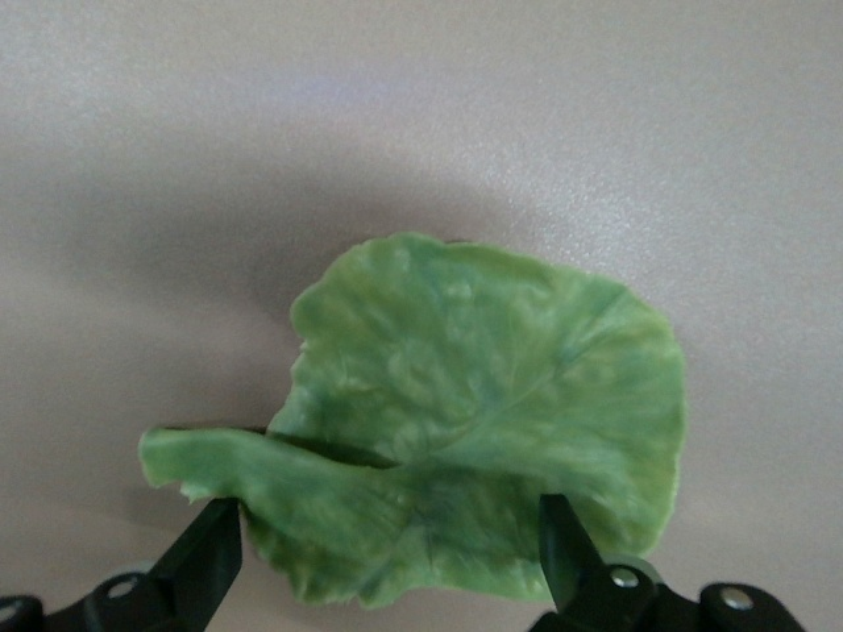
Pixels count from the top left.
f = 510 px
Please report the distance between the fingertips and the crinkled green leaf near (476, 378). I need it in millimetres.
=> 57 millimetres away.
